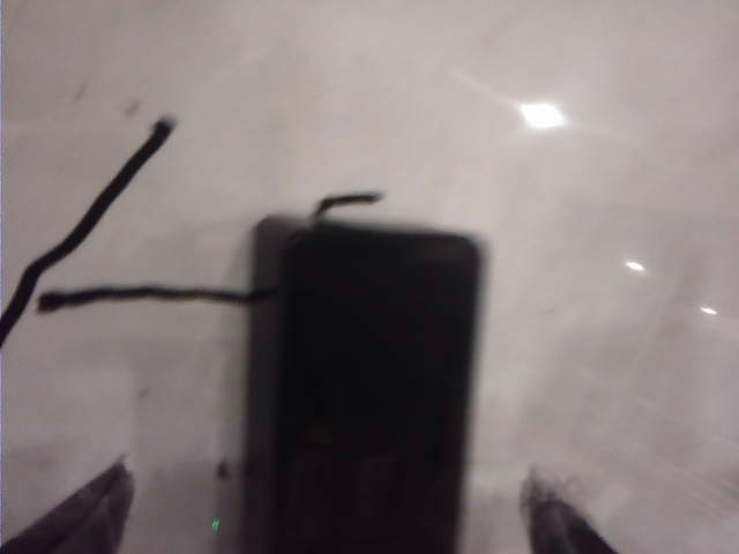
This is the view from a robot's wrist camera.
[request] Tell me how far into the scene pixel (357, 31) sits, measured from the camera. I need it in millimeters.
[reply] ~127 mm
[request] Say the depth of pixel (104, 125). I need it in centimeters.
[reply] ~10.9 cm
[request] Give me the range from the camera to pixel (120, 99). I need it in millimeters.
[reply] ~109 mm
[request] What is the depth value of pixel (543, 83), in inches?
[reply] ~6.0 in
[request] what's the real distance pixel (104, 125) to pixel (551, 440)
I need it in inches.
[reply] ~6.6 in
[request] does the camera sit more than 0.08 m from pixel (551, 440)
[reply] Yes
